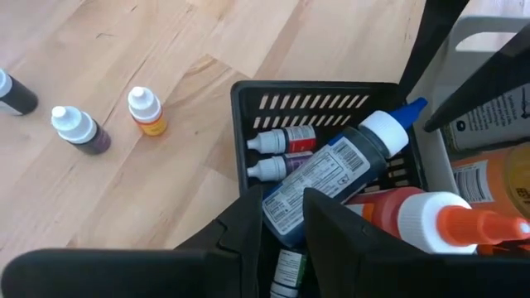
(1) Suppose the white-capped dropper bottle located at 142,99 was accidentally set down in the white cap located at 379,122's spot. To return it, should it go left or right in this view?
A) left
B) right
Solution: A
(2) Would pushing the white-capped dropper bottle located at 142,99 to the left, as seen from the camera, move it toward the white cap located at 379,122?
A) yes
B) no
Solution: B
